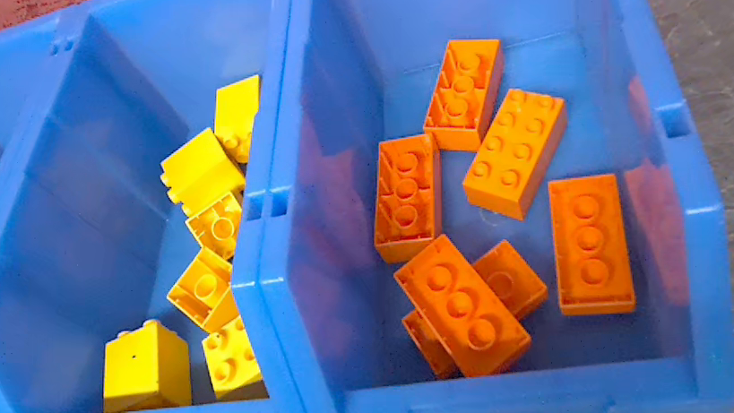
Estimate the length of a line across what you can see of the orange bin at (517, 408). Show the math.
Physical span ≈ 16.2 cm
Edge pixels: (240, 267), (687, 113)
Apparent span = √((687 - 240)² + (267 - 113)²) = 473 px
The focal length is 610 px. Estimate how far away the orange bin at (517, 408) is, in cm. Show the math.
Distance from the camera = focal length · physical span / apparent span = 610 · 16.2 / 473 = 20.9 cm
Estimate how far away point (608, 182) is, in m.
0.295
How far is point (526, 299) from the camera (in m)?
0.282
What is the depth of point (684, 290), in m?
0.193
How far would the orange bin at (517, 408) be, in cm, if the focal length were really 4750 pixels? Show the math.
Distance from the camera = focal length · physical span / apparent span = 4750 · 16.2 / 473 = 162.7 cm
